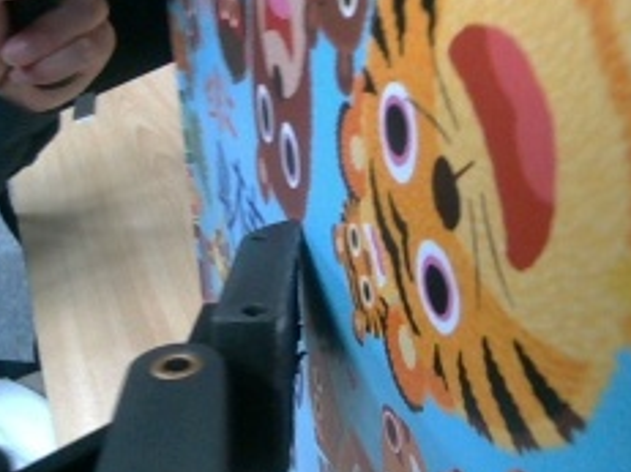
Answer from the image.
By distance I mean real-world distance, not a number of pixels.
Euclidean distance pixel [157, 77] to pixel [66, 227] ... 21.5 cm
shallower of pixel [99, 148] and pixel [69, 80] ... pixel [69, 80]
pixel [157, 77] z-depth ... 60.5 cm
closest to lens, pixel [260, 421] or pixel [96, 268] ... pixel [260, 421]
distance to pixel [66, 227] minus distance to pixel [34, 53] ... 16.8 cm
